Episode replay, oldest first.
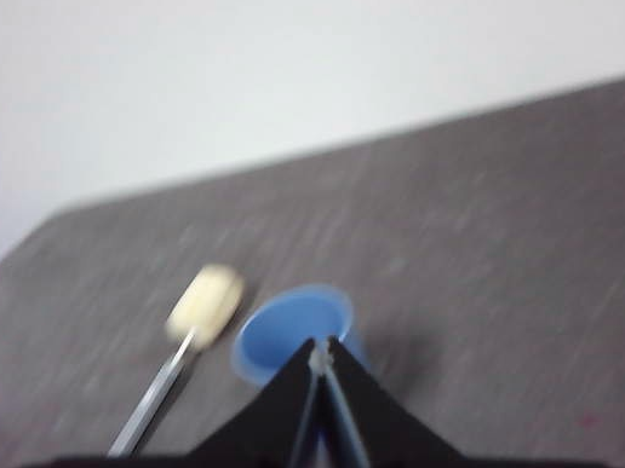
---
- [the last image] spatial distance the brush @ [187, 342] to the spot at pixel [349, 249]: 7.8 in.
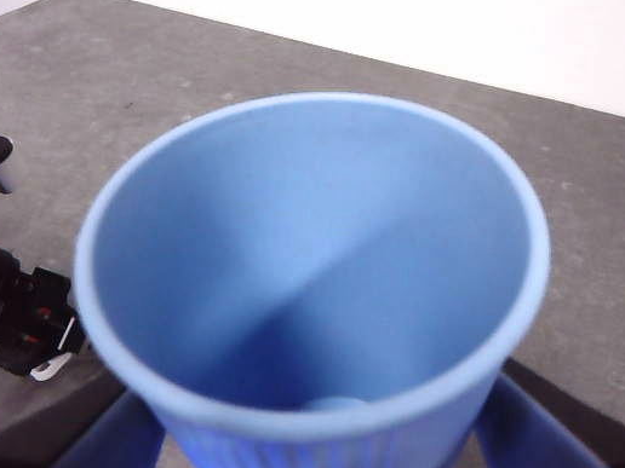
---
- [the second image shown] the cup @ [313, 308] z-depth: 5.6 in.
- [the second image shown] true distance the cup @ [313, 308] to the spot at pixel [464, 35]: 26.2 in.
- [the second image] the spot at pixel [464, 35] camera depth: 28.2 in.
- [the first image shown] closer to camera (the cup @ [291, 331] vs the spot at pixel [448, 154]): The cup @ [291, 331].
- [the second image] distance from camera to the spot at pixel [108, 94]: 27.4 in.
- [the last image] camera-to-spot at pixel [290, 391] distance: 3.9 in.
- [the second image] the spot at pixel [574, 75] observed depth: 27.0 in.
